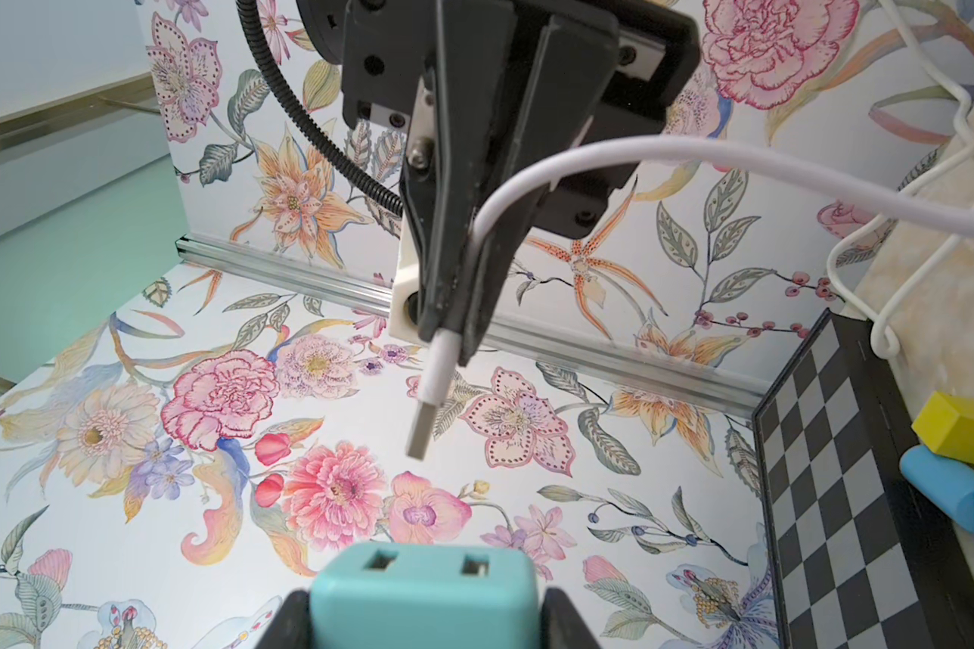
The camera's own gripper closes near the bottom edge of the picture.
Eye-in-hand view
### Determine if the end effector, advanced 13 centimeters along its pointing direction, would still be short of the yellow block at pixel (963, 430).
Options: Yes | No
Yes

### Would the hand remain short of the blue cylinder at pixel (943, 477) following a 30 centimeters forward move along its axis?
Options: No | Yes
No

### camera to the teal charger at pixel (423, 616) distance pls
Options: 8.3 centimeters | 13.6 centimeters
8.3 centimeters

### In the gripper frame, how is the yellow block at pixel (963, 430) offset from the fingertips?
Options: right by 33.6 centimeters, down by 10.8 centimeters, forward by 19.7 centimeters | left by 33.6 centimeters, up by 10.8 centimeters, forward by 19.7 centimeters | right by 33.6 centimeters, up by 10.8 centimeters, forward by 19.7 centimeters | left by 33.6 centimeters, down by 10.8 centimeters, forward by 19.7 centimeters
right by 33.6 centimeters, down by 10.8 centimeters, forward by 19.7 centimeters

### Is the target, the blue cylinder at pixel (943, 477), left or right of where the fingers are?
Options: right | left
right

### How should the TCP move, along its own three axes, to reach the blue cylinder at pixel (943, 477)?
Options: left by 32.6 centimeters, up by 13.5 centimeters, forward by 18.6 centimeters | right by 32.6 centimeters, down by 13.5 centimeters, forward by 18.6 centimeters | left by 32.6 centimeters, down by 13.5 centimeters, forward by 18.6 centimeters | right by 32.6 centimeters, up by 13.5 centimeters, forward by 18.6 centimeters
right by 32.6 centimeters, down by 13.5 centimeters, forward by 18.6 centimeters

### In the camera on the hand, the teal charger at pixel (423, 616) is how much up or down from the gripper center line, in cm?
up by 1.2 centimeters

